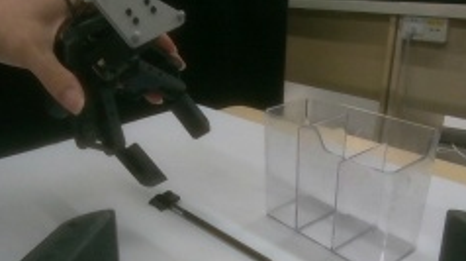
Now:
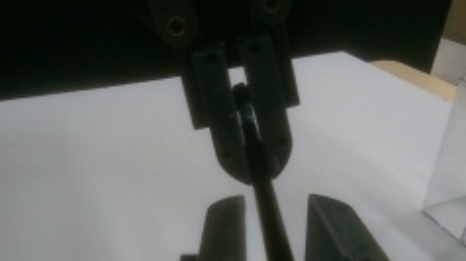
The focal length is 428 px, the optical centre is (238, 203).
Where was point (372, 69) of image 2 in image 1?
[221, 115]
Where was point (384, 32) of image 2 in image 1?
[236, 83]
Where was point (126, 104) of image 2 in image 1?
[0, 176]
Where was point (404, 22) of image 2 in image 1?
[250, 73]
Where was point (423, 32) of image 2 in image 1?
[266, 80]
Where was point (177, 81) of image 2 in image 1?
[48, 148]
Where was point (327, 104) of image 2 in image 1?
[187, 148]
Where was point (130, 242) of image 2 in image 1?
out of view
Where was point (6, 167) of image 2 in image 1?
out of view
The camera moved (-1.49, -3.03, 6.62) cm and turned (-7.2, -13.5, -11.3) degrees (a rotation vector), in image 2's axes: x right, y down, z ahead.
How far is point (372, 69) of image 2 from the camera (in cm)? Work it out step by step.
In image 1: (221, 115)
Lens distortion: small
Corrected for the turn = (221, 115) rotated by (7.2, 13.5, 11.3) degrees = (348, 63)
Shift in x = 348 - 372 = -24 px
Pixels from centre = 348 - 238 = 110 px
Depth = (focal length * move right - pixels from centre * move ahead) / shift = (428 * (-1.49) - 110 * 6.62) / (-24) = (-637.72 - 728.2) / (-24) = -1365.92 / (-24) = 56.9 cm
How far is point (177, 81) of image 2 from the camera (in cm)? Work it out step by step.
In image 1: (48, 148)
Lens distortion: small
Corrected for the turn = (48, 148) rotated by (7.2, 13.5, 11.3) degrees = (174, 73)
Shift in y = 73 - 81 = -8 px, too small to triangulate
Estimated depth ≈ 52.1 cm
